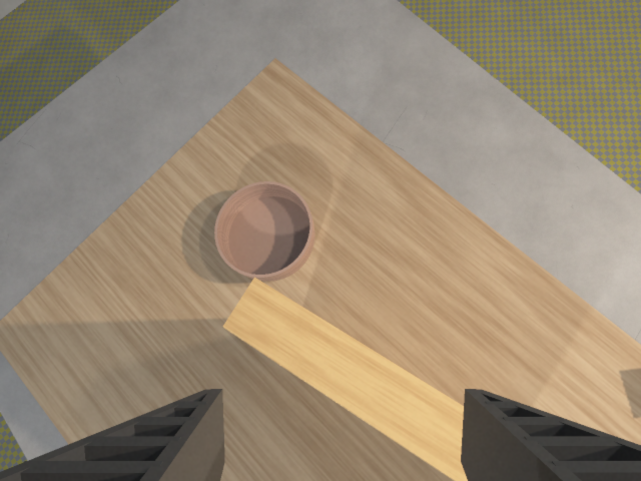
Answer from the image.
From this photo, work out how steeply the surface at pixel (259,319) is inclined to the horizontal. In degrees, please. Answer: 0
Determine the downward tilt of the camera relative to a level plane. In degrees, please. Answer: 73
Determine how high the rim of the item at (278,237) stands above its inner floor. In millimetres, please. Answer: 30
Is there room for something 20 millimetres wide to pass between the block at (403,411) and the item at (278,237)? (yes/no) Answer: yes
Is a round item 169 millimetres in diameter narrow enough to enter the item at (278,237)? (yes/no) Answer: no
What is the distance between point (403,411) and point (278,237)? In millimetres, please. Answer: 274
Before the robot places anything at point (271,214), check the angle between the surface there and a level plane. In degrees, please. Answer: 0
